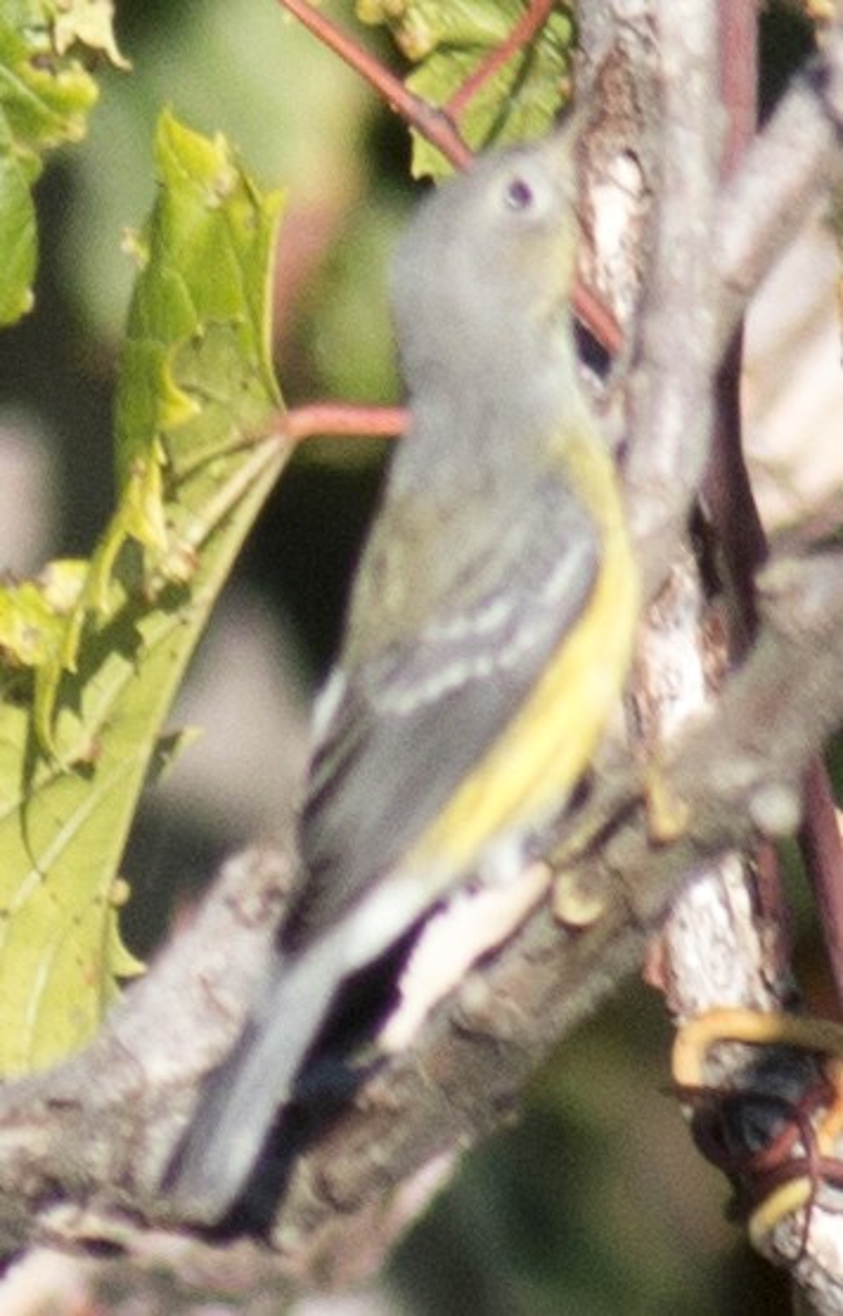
1. What's the range from the camera to the red stem near (342,420)? Write numbers in words.
Three hundred sixty-seven millimetres
2. Any idea how wide the red stem near (342,420) is? Write numbers in words.
Three millimetres
3. distance from camera to the bird? Write numbers in words.
Three hundred eighty-six millimetres
